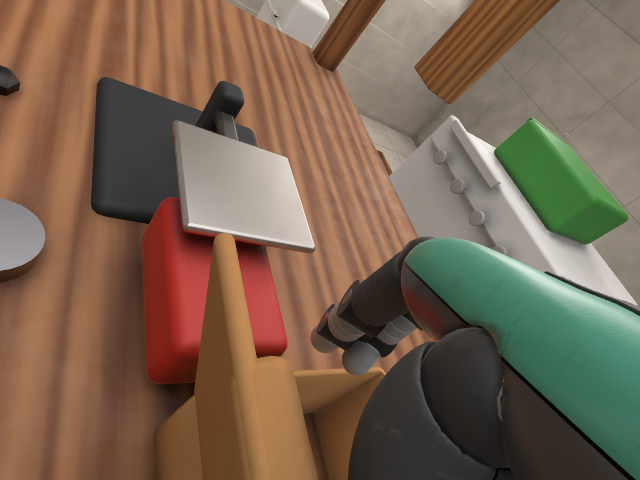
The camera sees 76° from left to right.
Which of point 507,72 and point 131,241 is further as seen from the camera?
point 507,72

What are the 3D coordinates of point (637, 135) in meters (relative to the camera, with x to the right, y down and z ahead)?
(1.831, -0.602, 2.372)

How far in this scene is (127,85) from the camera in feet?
1.697

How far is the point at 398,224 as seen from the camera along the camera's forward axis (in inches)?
29.70

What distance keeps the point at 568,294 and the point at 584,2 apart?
350.9cm

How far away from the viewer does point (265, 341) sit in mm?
327

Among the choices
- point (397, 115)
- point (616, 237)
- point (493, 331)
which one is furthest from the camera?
point (397, 115)

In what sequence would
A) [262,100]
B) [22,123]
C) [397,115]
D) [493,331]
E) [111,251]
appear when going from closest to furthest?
1. [493,331]
2. [111,251]
3. [22,123]
4. [262,100]
5. [397,115]

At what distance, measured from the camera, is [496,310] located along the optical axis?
0.094 meters

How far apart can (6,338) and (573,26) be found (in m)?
3.461

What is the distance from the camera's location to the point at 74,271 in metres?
0.352

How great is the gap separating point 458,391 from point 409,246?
0.268 feet

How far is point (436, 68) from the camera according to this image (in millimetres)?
1396

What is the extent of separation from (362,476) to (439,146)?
4.259 feet

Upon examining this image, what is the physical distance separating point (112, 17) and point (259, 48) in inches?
12.31

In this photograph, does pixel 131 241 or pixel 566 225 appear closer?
pixel 131 241

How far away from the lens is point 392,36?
283.7 centimetres

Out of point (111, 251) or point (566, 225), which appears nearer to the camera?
point (111, 251)

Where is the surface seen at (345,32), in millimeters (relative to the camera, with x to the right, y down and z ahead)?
(59, -480, 952)

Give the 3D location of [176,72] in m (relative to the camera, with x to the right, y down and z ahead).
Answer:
(-0.217, -0.253, 0.621)

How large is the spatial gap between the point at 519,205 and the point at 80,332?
1211 mm

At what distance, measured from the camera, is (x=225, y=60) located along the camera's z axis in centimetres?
73.5

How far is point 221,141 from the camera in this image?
0.404 meters
